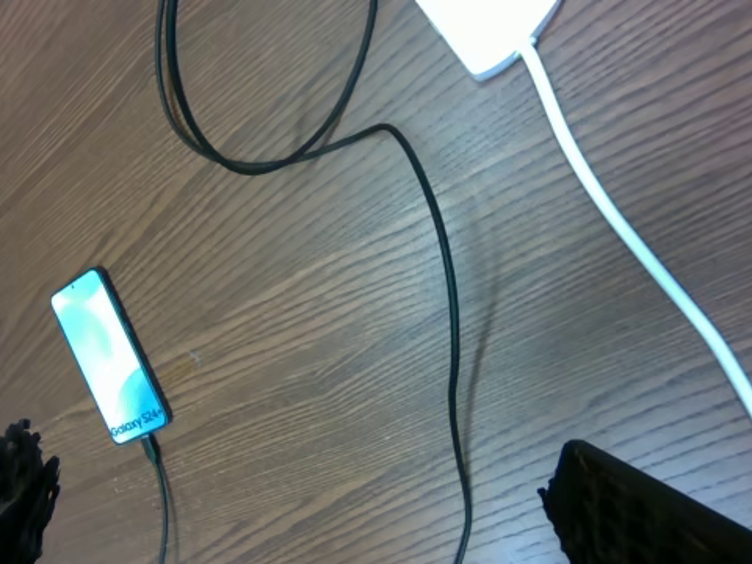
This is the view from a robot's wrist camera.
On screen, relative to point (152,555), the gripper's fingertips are higher.
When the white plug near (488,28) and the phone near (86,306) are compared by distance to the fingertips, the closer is the white plug.
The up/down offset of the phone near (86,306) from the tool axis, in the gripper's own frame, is 14.6 cm down.
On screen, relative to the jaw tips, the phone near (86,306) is higher.
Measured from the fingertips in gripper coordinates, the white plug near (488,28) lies 10.1 cm to the right, 8.2 cm up and 25.7 cm forward.
